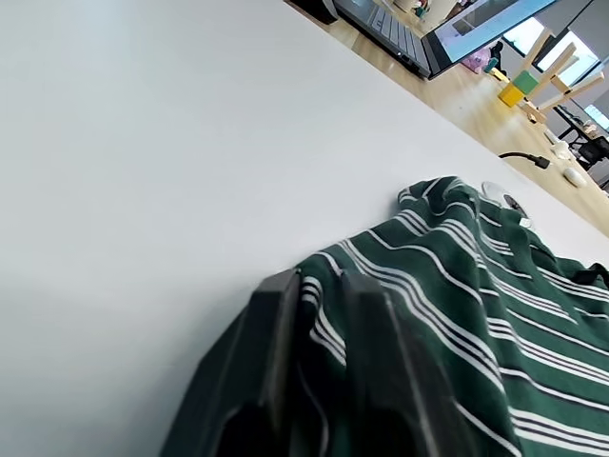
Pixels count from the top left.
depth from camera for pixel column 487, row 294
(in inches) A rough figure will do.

5 inches

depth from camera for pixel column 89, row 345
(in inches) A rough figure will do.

3 inches

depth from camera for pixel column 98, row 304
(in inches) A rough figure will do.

3 inches

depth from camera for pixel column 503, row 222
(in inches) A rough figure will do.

8 inches

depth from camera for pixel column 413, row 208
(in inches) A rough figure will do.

6 inches

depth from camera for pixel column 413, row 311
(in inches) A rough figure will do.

4 inches

